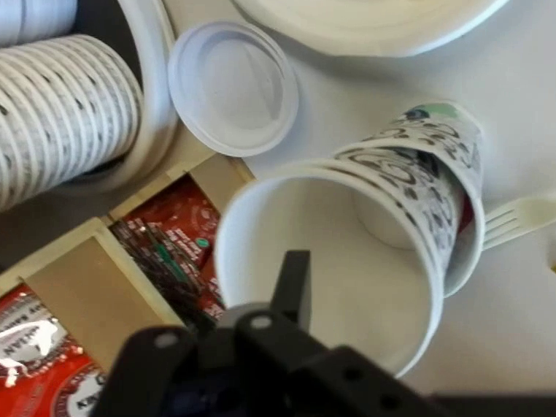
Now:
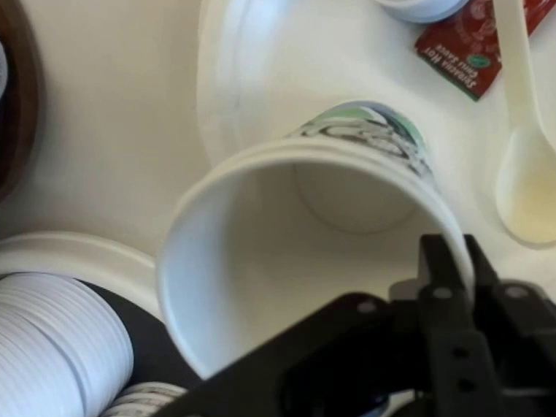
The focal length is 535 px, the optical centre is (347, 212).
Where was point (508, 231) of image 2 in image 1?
out of view
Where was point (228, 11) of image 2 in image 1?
out of view
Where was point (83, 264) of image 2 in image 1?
out of view
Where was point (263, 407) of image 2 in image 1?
on the gripper
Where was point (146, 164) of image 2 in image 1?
out of view
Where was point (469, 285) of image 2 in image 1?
on the gripper
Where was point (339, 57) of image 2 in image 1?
out of view
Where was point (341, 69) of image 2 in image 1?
out of view
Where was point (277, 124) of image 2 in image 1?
out of view
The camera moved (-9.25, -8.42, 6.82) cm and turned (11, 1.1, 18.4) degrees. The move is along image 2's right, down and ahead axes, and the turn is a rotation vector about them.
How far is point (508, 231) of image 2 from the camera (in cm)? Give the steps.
Same point in image 1: out of view, so can't triangulate
Estimated depth ≈ 25.6 cm
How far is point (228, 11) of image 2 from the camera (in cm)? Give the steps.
Same point in image 1: out of view, so can't triangulate
Estimated depth ≈ 23.2 cm
